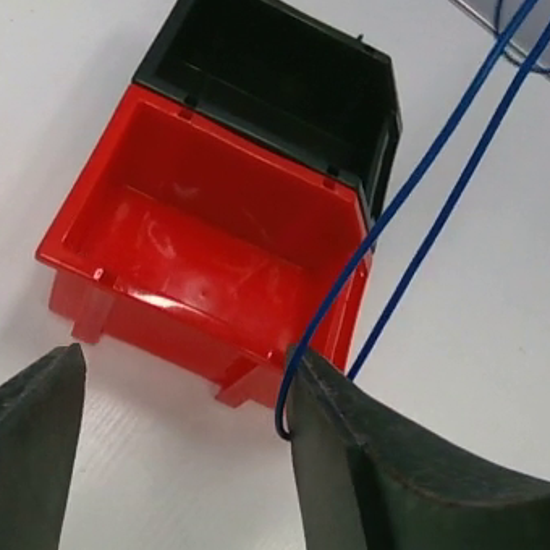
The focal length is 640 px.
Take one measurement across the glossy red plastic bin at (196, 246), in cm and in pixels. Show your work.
True span: about 12.8 cm
Opposite edges: (148, 350), (250, 141)
Span in pixels = sqrt((250 - 148)^2 + (350 - 141)^2) = 233 px
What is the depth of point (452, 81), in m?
0.55
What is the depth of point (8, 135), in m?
0.40
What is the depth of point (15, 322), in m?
0.35
